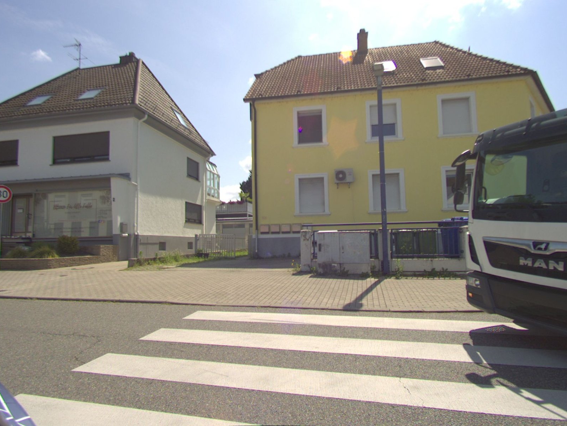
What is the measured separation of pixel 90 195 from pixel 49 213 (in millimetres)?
2447

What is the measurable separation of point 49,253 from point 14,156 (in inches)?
371

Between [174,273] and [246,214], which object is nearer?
[174,273]

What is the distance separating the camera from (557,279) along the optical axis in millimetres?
3804

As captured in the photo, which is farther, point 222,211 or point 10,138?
point 222,211

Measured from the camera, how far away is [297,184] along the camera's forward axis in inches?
623

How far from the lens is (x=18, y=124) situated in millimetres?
18542

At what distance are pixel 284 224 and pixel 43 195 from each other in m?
12.3

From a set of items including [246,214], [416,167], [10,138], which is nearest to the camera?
[416,167]

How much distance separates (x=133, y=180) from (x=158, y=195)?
2322 mm

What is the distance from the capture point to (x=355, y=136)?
15.6 meters

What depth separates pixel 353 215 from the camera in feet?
50.4

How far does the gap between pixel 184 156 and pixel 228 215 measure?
734 inches

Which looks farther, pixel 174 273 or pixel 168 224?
pixel 168 224

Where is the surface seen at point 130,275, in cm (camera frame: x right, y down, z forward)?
(-439, 175, 1006)

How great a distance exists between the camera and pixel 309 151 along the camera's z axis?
1589cm

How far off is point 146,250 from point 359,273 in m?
12.7

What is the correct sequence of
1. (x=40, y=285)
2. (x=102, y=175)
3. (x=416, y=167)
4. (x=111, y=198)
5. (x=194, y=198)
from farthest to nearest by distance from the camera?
(x=194, y=198) → (x=102, y=175) → (x=111, y=198) → (x=416, y=167) → (x=40, y=285)

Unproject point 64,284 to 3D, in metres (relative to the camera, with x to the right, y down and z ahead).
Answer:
(-5.55, 1.75, 8.84)

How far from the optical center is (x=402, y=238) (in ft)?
33.4

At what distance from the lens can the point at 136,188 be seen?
17618mm

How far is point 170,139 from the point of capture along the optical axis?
20976mm

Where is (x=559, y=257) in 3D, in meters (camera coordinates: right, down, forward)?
(2.90, 0.45, 3.79)
